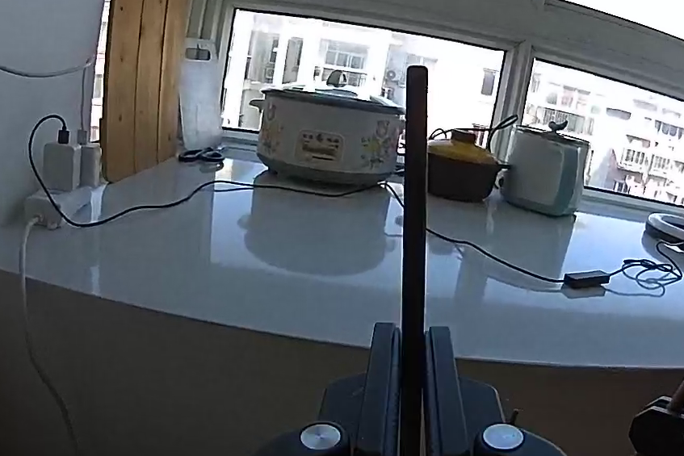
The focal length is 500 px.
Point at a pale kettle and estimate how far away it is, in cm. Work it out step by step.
Position in the image: (547, 173)
Edges: (506, 161), (584, 174)
Apparent size = sqrt((584 - 506)^2 + (174 - 161)^2) = 79 px
Actual size: about 15.3 cm
Distance = focal length * actual size / apparent size = 500 * 15.3 / 79 = 96.8 cm
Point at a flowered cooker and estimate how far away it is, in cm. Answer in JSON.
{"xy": [329, 136], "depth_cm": 78.8}
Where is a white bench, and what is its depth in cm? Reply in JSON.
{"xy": [325, 269], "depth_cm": 50.0}
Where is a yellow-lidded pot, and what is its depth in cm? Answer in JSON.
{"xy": [464, 169], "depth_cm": 90.5}
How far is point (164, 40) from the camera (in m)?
0.743
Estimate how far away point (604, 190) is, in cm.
118.8
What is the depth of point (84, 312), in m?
0.348
